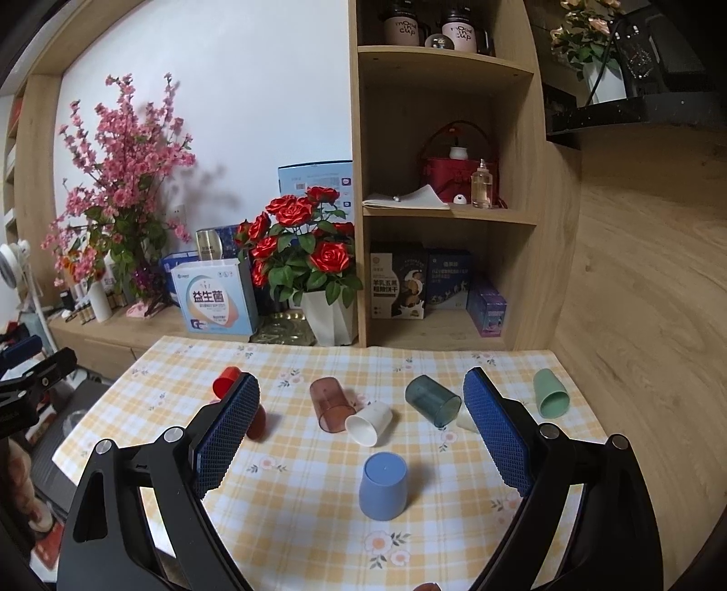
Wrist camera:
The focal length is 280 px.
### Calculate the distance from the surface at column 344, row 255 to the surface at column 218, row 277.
Close to 44.0cm.

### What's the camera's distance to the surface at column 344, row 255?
Its depth is about 57.5cm.

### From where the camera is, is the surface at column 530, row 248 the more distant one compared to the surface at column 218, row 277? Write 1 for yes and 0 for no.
0

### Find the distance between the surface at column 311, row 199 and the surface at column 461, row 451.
roughly 60.5cm

